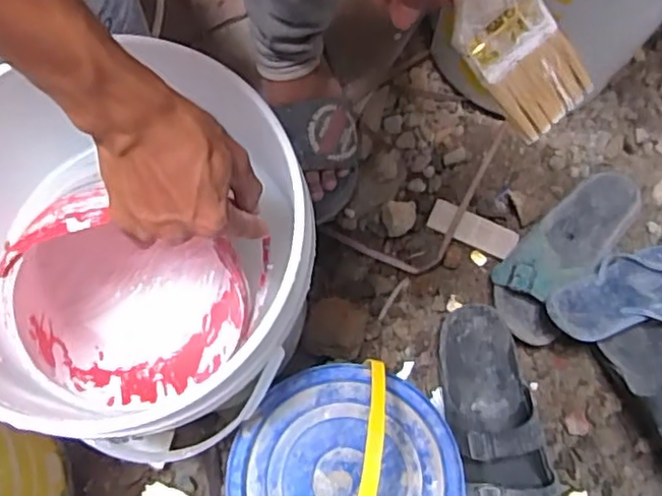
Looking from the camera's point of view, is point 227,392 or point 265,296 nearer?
point 227,392

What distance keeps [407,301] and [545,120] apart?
1.335ft

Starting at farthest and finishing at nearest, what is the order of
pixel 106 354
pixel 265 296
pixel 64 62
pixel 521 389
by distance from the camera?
pixel 521 389 → pixel 106 354 → pixel 265 296 → pixel 64 62

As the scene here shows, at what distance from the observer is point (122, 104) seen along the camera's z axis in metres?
0.378

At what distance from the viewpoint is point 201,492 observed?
29.57 inches

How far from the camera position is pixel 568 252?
31.56 inches

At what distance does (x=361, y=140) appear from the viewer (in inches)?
33.36

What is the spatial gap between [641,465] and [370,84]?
1.880 feet

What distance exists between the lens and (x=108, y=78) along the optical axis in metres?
0.365

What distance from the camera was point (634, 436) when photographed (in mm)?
736

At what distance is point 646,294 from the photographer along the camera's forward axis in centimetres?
74.0

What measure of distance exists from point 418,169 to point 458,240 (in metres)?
0.110

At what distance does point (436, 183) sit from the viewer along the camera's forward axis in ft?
2.786

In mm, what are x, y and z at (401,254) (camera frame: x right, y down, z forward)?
(90, 9, 829)

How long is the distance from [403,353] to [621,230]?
0.319 meters

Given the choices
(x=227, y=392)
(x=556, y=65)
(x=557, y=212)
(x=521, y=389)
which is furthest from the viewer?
(x=557, y=212)

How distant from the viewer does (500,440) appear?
66.0 centimetres

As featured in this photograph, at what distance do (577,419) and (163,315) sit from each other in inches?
18.84

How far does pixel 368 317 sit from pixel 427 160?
227mm

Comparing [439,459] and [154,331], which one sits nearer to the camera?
[439,459]

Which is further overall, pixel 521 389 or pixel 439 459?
pixel 521 389

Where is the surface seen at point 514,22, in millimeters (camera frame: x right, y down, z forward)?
(118, -144, 424)

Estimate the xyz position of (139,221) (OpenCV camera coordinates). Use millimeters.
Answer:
(-124, -17, 429)
